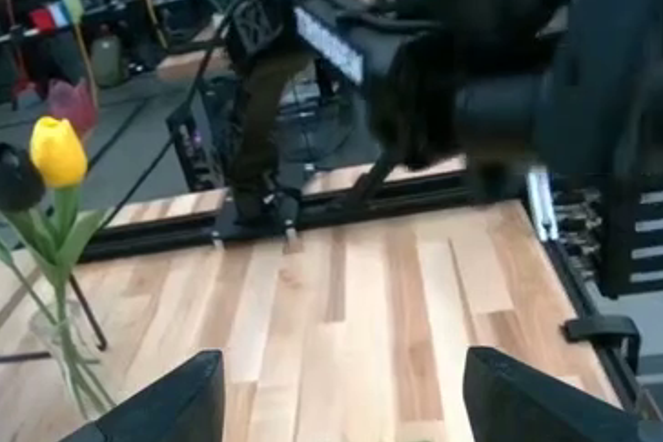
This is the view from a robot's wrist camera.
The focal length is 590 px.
Can u tell how long the yellow tulip at pixel [55, 146] is

0.047 metres.

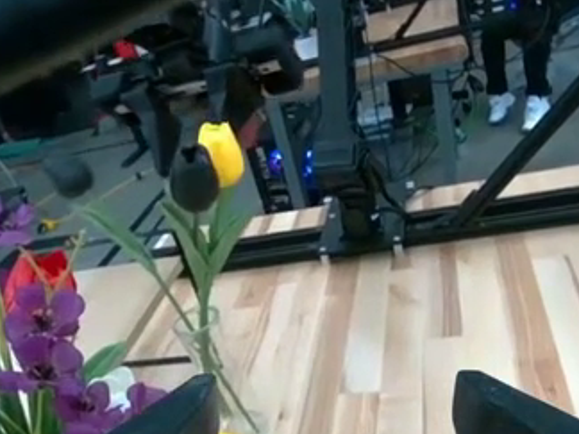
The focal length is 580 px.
Can u tell how long the dark tulip at pixel [195, 184] is

0.045 metres.

